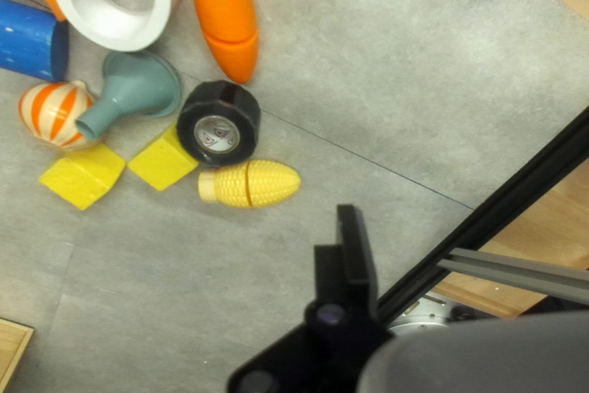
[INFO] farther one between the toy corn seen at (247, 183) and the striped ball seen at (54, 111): The toy corn
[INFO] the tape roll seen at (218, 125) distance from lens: 332 mm
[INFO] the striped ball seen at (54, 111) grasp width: 37 mm
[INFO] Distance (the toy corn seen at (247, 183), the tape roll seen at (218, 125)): 53 mm
